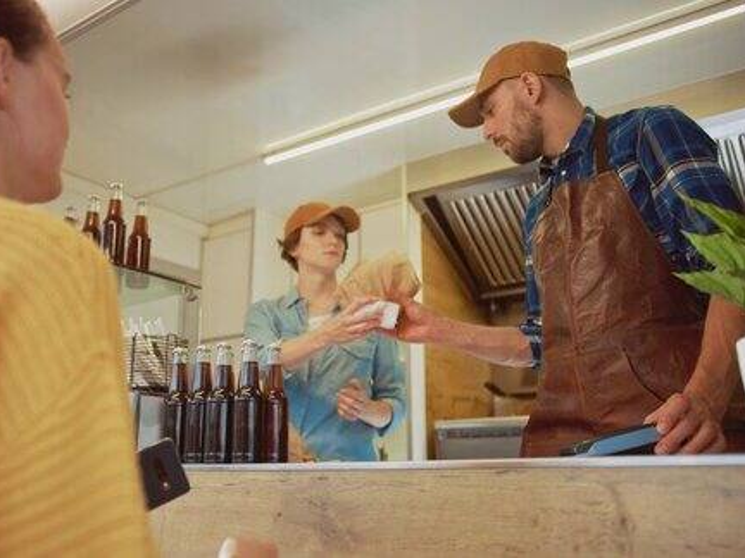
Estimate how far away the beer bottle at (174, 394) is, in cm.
154.1
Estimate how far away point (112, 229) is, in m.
1.761
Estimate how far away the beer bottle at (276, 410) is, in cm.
146.0
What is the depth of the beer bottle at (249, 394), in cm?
144.3
